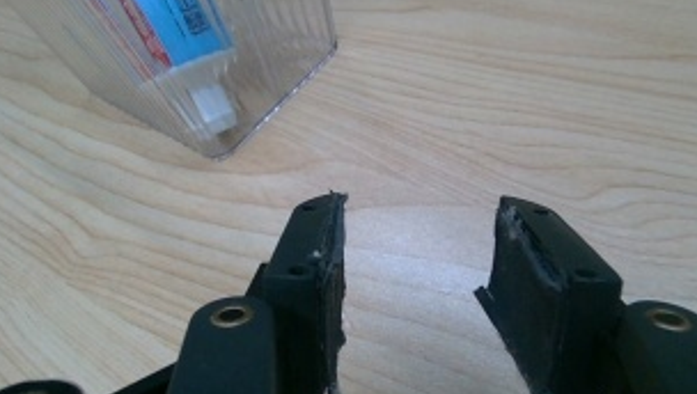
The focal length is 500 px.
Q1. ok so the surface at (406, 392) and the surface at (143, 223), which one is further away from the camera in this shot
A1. surface at (143, 223)

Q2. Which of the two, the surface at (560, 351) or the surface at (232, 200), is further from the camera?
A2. surface at (232, 200)

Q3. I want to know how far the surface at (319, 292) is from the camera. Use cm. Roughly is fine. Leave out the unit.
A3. 8

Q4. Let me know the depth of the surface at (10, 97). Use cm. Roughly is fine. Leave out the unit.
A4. 26

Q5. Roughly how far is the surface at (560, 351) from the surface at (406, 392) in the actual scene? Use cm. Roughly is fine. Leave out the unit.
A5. 7

